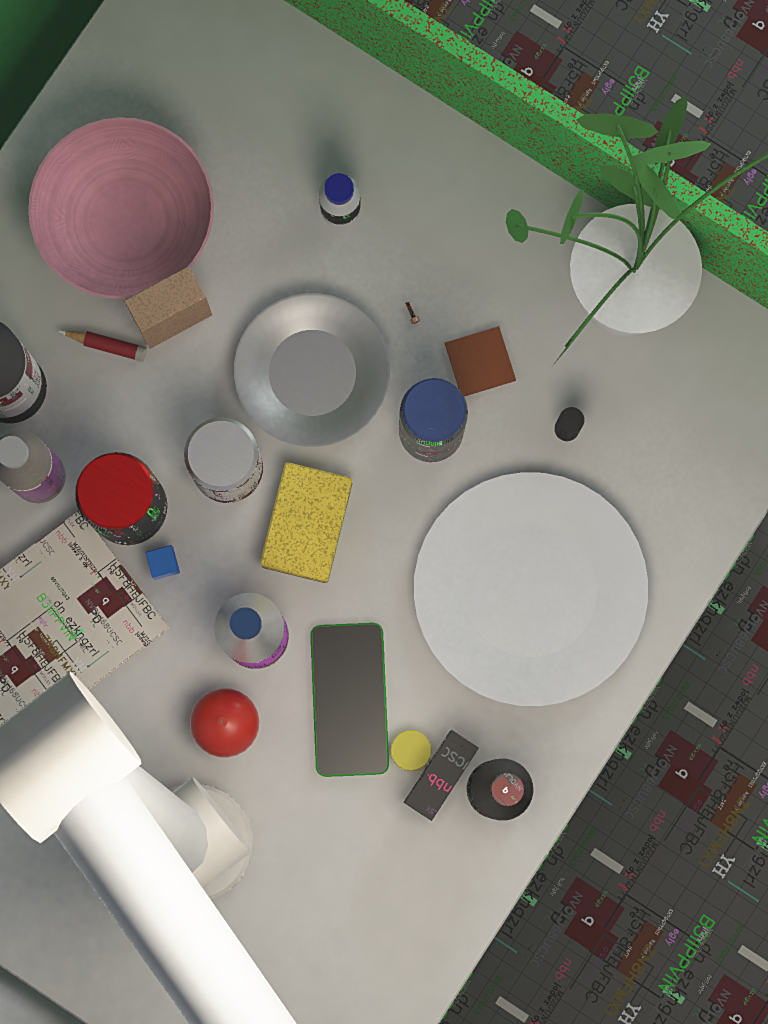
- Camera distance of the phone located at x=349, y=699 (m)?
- It's about 2.44 m away.
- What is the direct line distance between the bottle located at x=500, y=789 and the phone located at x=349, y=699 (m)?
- roughly 0.28 m
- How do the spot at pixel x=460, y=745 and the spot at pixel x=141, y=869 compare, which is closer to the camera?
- The spot at pixel x=141, y=869 sits closer.
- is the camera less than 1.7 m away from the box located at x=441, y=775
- Nope
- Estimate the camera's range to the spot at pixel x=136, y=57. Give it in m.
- 2.52 m, roughly.
